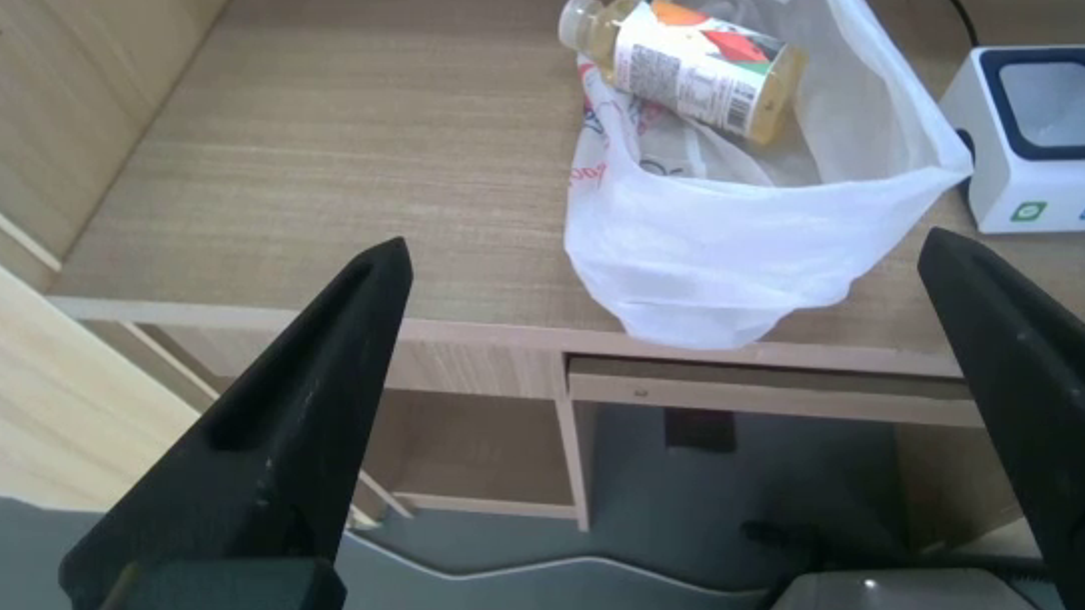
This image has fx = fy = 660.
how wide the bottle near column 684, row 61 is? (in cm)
It measures about 6.6 centimetres.
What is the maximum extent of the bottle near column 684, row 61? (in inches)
I'd guess 6.7 inches.
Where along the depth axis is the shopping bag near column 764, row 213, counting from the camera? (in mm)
Looks like 289 millimetres.
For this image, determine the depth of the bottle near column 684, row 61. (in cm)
42.4 centimetres.
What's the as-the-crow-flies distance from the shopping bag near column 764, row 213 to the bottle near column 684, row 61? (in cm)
It's about 17.7 centimetres.
